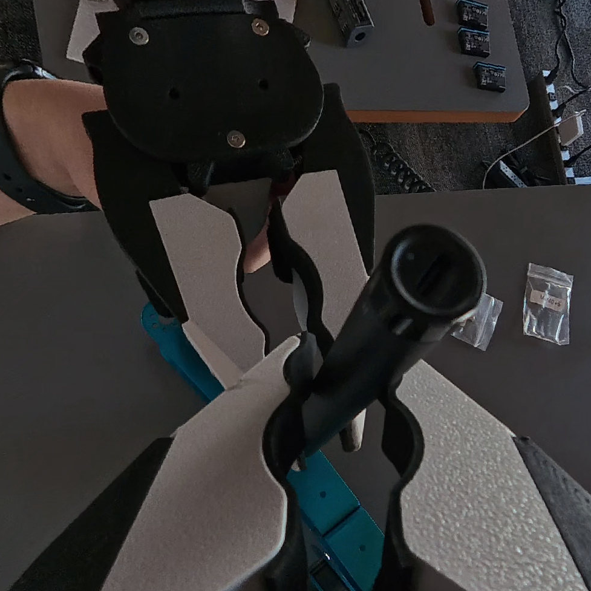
> What depth does the camera see the spot at pixel x=495, y=425 at?
A: 24.6 cm
B: 9.0 cm
C: 14.9 cm
B: 9.0 cm
> Okay, the spot at pixel x=210, y=96 versus the spot at pixel x=9, y=499: which one's closer to the camera?
A: the spot at pixel x=210, y=96
B: the spot at pixel x=9, y=499
A: the spot at pixel x=210, y=96
> Estimate the true distance between the spot at pixel x=156, y=192 and the spot at pixel x=446, y=562.
A: 28.8 cm
B: 7.5 cm
C: 14.7 cm
C: 14.7 cm
> What distance separates the spot at pixel x=156, y=192 from the camera?
A: 9.2 cm
B: 17.4 cm
B: 17.4 cm
> Please report the distance between the lens and the spot at pixel x=446, y=562.
A: 10.0 cm
B: 16.2 cm
C: 26.0 cm
D: 6.2 cm
D: 6.2 cm
